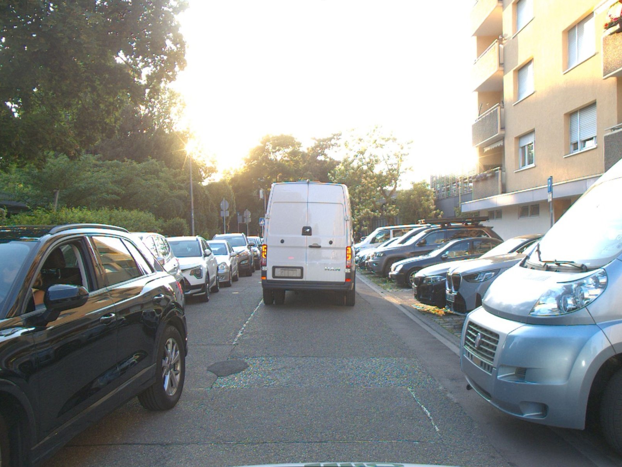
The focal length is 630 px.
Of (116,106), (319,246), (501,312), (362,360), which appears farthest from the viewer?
(116,106)

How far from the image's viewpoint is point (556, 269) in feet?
16.9

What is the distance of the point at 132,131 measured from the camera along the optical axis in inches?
2093

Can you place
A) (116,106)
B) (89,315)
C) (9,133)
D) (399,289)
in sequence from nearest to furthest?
(89,315)
(9,133)
(116,106)
(399,289)

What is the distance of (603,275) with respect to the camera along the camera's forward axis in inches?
175

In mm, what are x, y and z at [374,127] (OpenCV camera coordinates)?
(6693, -10764, 66410)

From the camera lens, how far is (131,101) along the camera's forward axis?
15888mm

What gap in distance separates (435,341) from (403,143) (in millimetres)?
59176

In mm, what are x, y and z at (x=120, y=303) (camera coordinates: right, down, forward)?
(-1377, 483, 4567)

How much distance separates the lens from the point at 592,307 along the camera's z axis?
428cm

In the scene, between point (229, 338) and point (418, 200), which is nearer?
point (229, 338)

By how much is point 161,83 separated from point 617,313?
1428 cm

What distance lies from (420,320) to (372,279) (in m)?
11.4

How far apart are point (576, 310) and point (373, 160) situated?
59.9 m

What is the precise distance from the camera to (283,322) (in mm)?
11132

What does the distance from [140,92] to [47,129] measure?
3230 mm

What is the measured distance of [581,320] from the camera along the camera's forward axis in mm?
4321

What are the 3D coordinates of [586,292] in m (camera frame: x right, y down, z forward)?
(1.98, 0.41, 4.50)

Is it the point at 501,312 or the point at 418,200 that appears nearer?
the point at 501,312

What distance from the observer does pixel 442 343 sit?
9.22 m

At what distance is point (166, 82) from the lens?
1698cm

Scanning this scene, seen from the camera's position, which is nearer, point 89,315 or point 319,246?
point 89,315

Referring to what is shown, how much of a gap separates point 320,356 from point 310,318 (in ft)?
12.4
